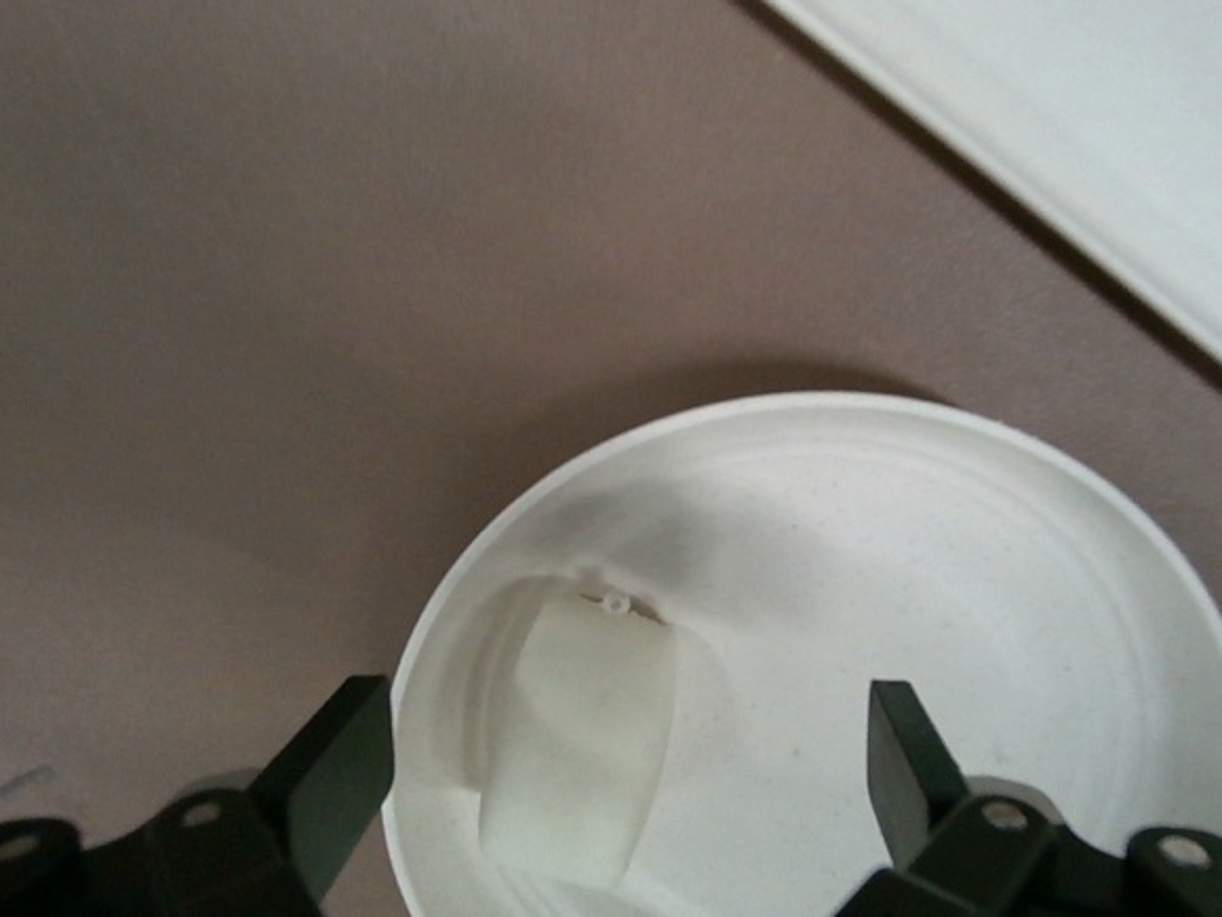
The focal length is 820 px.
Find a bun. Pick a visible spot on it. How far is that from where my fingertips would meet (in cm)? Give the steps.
Where the fingertips would meet: at (629, 729), depth ≈ 16.4 cm
Bun: at (580, 747), depth ≈ 17.3 cm
Forward = object depth − fingertip depth = 17.3 − 16.4 = 0.9 cm
Right of the fingertips ≈ -1.1 cm
Down from the fingertips ≈ 0.7 cm
Straight-line distance = √(forward² + right² + down²) = √(0.9² + (-1.1)² + 0.7²) = 1.6 cm
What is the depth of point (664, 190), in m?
0.183
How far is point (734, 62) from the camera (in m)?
0.176
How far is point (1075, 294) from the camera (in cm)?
18.7
